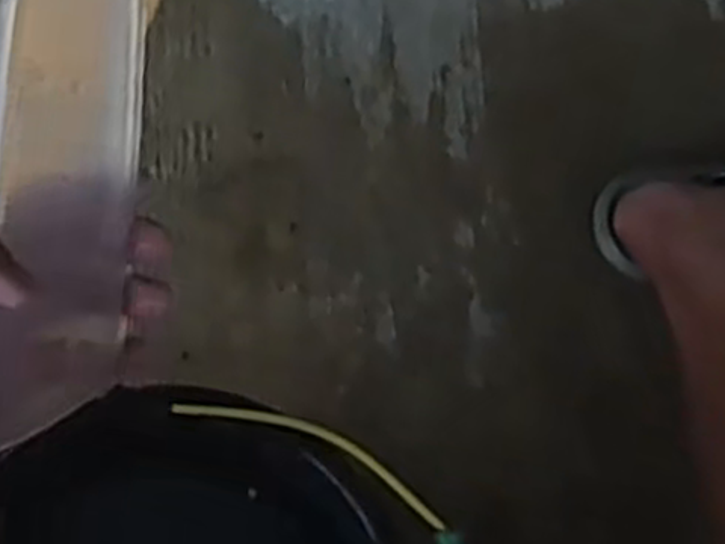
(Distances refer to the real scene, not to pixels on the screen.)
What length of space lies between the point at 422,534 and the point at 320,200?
0.323m

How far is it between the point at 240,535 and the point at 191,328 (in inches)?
8.77

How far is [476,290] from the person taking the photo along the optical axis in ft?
2.924

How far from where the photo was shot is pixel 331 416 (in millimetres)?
859

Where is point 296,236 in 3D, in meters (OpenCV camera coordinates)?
(-0.051, -0.027, 0.876)

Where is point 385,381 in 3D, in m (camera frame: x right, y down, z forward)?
(0.016, 0.081, 0.867)

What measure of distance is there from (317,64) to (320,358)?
0.241 metres

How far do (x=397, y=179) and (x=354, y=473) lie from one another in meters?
0.316

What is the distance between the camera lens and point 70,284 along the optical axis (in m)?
0.428

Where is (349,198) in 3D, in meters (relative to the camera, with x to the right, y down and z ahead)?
(-0.011, -0.056, 0.886)

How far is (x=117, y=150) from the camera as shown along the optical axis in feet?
1.404

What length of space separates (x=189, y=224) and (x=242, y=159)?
0.064m

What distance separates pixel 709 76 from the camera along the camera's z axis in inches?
37.49

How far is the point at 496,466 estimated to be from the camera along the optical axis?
0.880 m

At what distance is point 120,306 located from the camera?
447 mm

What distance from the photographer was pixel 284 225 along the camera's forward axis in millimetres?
873

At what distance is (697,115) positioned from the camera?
37.08 inches

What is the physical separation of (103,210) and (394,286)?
18.48 inches
